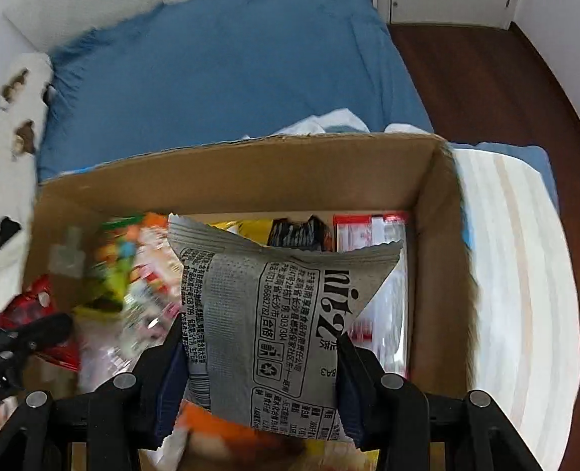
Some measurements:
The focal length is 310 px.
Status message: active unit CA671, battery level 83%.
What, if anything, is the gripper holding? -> The gripper is holding a grey pouch with printed text on it.
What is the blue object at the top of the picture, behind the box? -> It is a piece of blue fabric that resembles bedding.
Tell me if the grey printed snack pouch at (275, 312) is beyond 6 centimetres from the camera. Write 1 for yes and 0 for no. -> 1
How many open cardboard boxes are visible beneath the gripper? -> One box
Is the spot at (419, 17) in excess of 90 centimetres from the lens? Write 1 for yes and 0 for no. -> 1
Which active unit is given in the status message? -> The active unit given in the status message is CA671.
